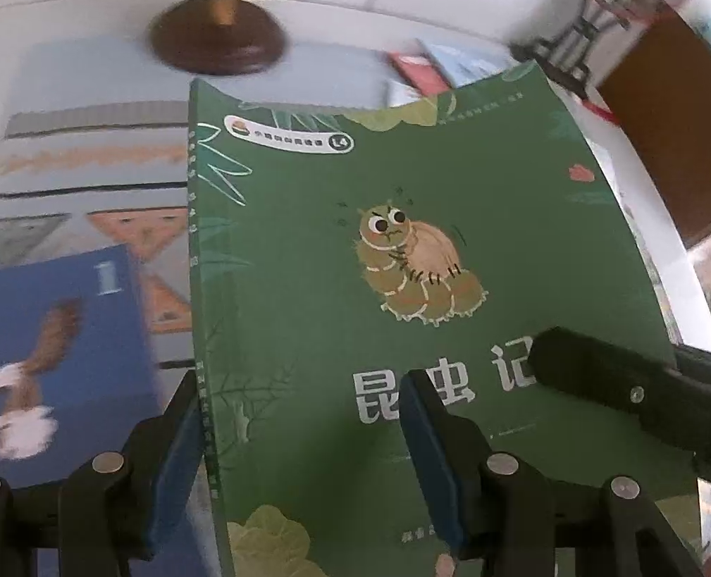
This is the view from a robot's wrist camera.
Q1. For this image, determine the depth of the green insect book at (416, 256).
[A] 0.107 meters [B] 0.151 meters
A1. [B]

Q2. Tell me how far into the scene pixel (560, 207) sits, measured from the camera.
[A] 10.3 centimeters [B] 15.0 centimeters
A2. [B]

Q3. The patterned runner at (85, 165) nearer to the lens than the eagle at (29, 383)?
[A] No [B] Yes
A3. [A]

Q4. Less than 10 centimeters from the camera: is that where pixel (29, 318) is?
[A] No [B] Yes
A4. [A]

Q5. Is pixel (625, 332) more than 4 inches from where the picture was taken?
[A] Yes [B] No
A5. [A]

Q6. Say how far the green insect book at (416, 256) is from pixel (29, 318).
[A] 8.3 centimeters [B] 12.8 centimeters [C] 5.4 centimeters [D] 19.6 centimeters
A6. [D]

